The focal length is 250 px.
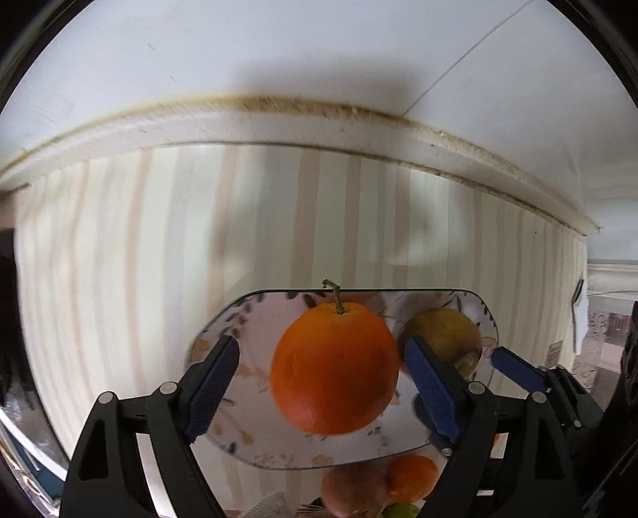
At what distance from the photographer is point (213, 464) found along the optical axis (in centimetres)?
17.0

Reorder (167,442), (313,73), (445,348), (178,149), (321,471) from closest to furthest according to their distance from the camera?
(167,442) → (313,73) → (445,348) → (178,149) → (321,471)

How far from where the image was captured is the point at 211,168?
0.542ft

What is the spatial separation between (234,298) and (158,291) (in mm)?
65

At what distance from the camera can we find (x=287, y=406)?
0.372 feet

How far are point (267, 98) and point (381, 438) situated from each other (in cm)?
28.8

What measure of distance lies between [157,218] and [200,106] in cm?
9.2

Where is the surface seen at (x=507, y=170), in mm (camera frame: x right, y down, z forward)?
(181, -96, 171)

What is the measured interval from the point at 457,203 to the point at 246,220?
0.635ft

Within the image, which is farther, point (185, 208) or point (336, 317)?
point (185, 208)

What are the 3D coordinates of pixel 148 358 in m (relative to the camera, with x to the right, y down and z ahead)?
(-0.146, 0.075, 0.160)

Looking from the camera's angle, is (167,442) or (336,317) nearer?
(167,442)

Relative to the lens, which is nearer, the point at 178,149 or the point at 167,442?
the point at 167,442

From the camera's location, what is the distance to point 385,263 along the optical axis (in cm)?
19.3

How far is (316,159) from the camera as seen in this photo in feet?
0.59

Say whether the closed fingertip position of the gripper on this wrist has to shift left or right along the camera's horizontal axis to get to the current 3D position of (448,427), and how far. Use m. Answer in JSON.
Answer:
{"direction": "right", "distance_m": 0.043}

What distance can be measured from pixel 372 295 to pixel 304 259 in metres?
0.06

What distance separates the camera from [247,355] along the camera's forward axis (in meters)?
0.17

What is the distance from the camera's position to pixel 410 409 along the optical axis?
0.20m

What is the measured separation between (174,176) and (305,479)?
31.3 centimetres

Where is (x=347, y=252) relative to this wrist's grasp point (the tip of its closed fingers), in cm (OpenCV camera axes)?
(2.1, -4.9, 5.7)

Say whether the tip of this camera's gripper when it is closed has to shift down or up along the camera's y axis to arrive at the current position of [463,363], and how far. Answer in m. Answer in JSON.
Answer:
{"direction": "down", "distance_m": 0.029}

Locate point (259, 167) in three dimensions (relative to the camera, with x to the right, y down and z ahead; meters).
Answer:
(-0.046, -0.079, 0.172)

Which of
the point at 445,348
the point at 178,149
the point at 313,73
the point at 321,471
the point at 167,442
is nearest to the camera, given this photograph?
the point at 167,442

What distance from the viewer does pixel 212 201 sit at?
16.7cm

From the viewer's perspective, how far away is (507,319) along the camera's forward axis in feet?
0.74

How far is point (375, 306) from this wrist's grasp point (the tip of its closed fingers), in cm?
5.7
